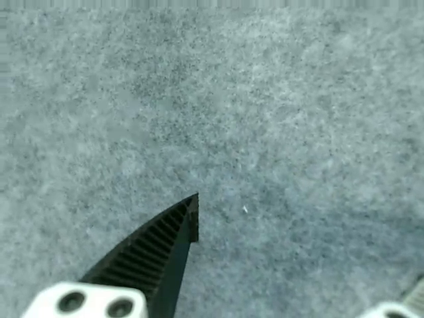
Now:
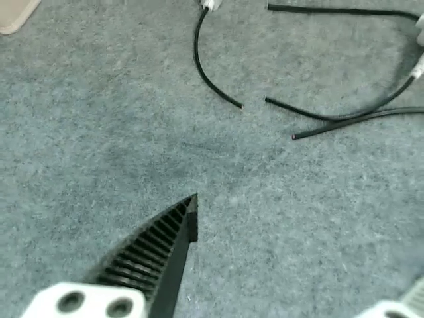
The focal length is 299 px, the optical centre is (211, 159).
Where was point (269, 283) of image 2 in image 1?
[406, 197]
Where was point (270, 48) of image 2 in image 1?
out of view
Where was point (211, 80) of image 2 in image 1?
out of view
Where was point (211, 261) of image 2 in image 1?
[291, 152]
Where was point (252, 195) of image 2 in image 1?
[378, 41]
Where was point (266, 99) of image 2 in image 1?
out of view
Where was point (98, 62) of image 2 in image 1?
out of view
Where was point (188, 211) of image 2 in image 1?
on the gripper
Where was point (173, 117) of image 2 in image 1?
out of view
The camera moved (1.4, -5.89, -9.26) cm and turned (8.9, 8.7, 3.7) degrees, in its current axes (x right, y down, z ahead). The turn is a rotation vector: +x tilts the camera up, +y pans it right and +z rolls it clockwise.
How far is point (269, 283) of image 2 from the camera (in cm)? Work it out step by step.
Match in image 1: (406, 197)
Lens distortion: small
With the camera's turn undone = (406, 197) rotated by (-8.9, -8.7, -3.7) degrees = (354, 230)
Shift in x = 354 − 269 = 85 px
Pixels from centre = 354 − 211 = 143 px
Depth = (focal length × move right − pixels from centre × move ahead) ÷ shift = (299 × 1.4 − 143 × (-9.26)) ÷ 85 = (418.6 − (-1324.18)) ÷ 85 = 1742.78 ÷ 85 = 20.5 cm
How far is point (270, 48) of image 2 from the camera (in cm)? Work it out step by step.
Match in image 1: out of view, so can't triangulate
Depth ≈ 27.4 cm
